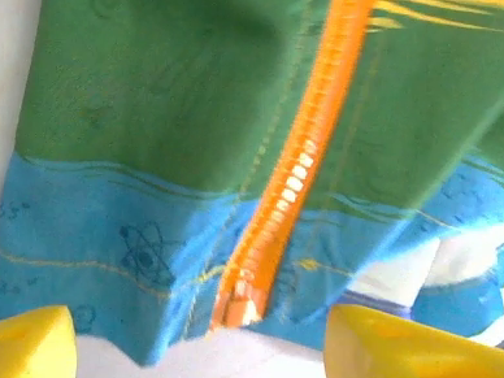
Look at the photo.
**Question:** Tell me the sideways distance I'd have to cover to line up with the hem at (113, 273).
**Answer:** 2.1 cm left.

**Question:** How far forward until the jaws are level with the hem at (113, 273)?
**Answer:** ~3.0 cm.

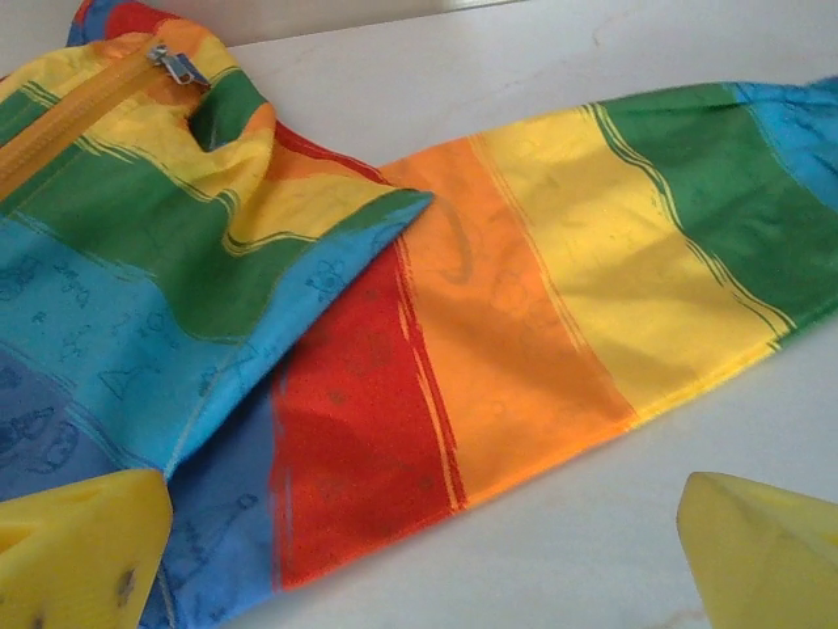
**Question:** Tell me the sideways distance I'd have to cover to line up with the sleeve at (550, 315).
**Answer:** 4.7 cm right.

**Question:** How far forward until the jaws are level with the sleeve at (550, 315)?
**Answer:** ~10.2 cm.

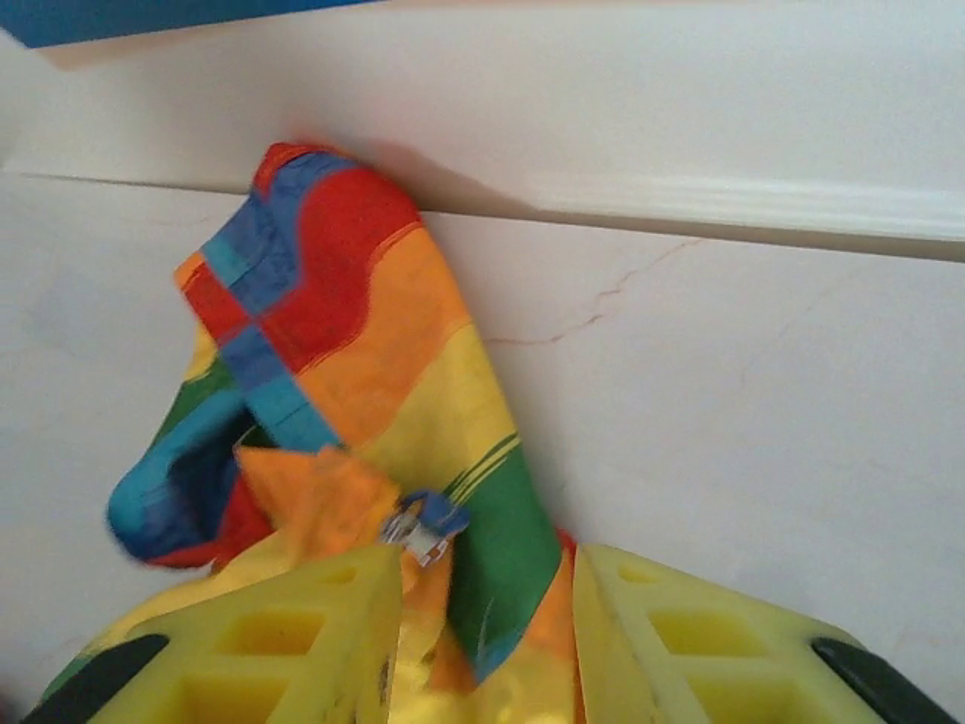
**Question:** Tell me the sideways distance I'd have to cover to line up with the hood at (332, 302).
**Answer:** 8.0 cm left.

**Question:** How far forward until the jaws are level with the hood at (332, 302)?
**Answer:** ~21.9 cm.

